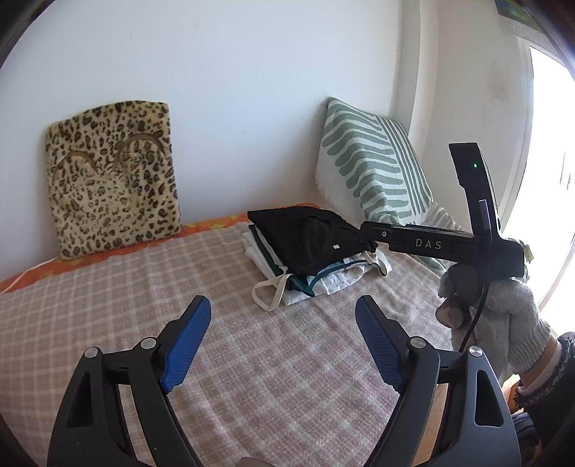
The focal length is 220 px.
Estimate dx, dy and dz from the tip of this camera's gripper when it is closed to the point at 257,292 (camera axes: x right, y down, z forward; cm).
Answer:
(-4.6, 5.9, 24.7)

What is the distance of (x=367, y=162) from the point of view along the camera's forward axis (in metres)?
0.691

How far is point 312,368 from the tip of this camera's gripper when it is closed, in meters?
0.203

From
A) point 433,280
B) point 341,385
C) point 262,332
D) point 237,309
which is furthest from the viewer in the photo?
point 433,280

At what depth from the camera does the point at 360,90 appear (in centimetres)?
77.3

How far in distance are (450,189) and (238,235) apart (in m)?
1.332

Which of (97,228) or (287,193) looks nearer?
(97,228)

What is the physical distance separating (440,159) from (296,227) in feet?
4.122

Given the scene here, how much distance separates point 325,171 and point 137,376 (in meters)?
0.812

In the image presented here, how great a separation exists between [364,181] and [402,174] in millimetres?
306

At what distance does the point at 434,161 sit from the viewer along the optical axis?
1.123m

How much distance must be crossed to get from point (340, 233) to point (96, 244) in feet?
1.909

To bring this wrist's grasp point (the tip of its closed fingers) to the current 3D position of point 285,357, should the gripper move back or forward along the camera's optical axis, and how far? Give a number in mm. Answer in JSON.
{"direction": "forward", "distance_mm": 150}

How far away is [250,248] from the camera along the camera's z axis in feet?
1.457

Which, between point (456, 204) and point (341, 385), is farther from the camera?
point (456, 204)

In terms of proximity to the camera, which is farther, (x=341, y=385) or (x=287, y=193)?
(x=287, y=193)

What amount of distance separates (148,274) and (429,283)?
24.92 inches

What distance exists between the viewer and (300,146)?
75.7cm

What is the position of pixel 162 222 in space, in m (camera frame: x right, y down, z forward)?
(-0.299, -0.041, 0.487)

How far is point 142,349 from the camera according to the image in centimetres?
6.5

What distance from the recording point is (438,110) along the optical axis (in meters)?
0.956

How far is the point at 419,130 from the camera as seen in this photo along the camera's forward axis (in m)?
1.004

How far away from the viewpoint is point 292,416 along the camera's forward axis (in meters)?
0.204

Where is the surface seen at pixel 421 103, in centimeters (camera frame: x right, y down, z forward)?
(76.9, -76.1, 88.9)

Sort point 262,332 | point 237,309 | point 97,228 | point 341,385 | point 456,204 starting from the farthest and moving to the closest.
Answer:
point 456,204
point 97,228
point 237,309
point 262,332
point 341,385

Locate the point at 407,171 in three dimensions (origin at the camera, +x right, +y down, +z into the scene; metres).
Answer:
(0.568, -0.313, 0.873)

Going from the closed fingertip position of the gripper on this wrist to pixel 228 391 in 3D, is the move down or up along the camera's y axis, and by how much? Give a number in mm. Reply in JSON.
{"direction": "down", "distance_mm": 157}
